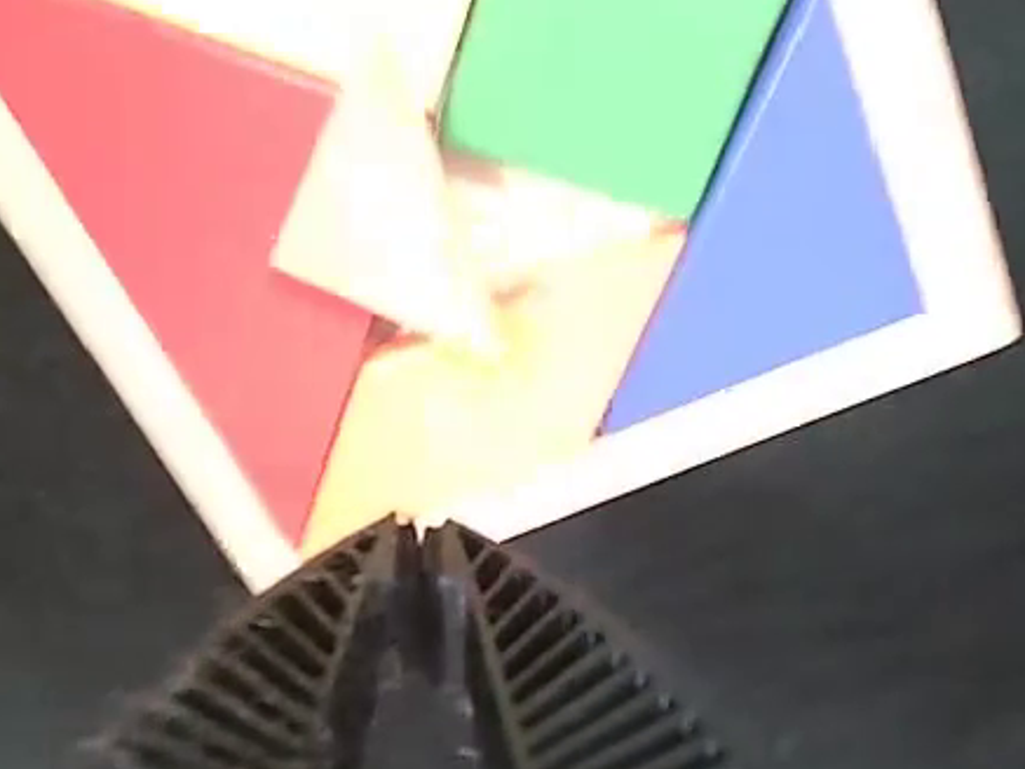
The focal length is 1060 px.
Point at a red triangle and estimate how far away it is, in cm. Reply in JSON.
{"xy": [148, 169], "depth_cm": 14.3}
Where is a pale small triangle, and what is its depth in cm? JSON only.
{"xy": [376, 219], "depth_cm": 14.2}
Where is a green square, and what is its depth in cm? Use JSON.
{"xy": [632, 52], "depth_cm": 13.3}
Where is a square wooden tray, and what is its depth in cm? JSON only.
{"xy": [953, 146], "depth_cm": 14.0}
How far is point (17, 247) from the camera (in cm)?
15.1
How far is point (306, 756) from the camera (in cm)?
9.2
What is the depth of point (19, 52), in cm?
13.6
